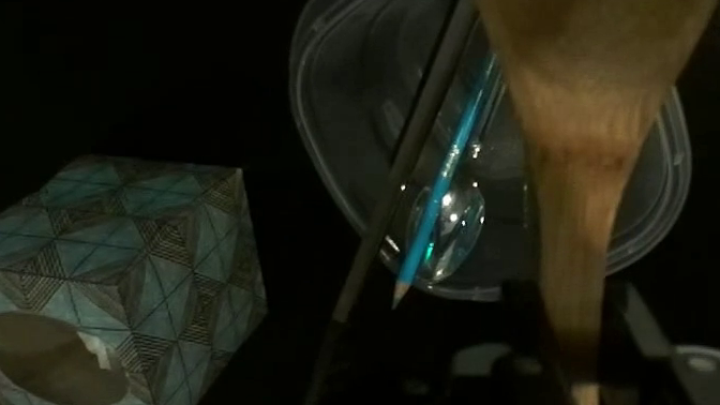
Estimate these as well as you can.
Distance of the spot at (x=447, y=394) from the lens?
0.119 meters

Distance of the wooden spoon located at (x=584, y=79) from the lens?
0.136 meters

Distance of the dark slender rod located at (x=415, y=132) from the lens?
0.335 meters

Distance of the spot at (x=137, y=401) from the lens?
0.432 meters

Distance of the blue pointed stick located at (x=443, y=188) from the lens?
0.361 meters

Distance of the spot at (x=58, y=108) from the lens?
0.519 meters

